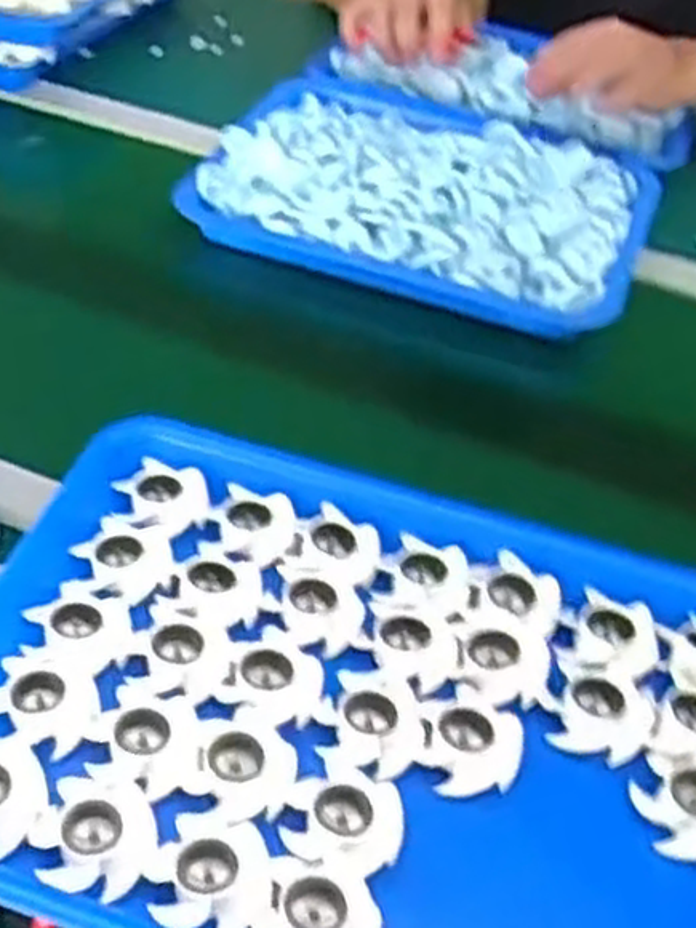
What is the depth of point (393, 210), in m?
0.88
